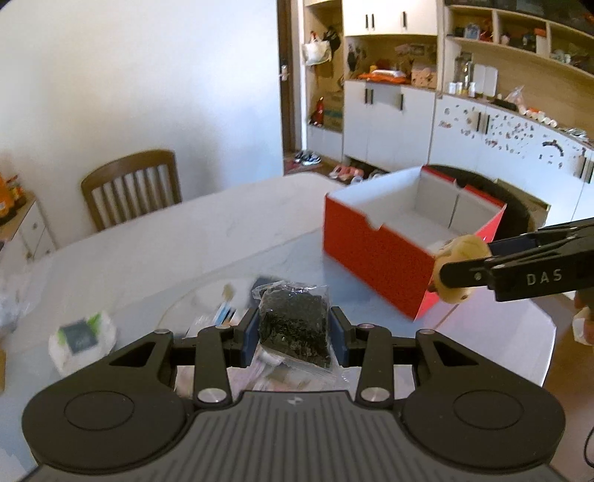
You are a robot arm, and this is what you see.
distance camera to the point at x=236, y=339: 0.102 meters
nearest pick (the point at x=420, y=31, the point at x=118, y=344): the point at x=118, y=344
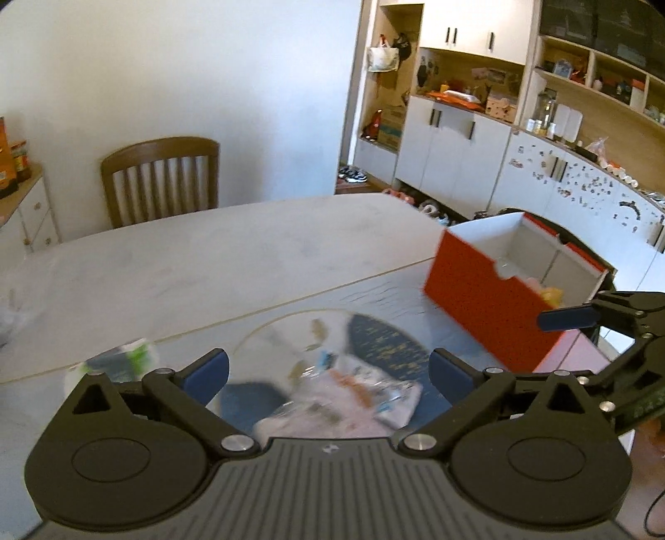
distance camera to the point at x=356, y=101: 2.762 meters
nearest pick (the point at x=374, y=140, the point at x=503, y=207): the point at x=503, y=207
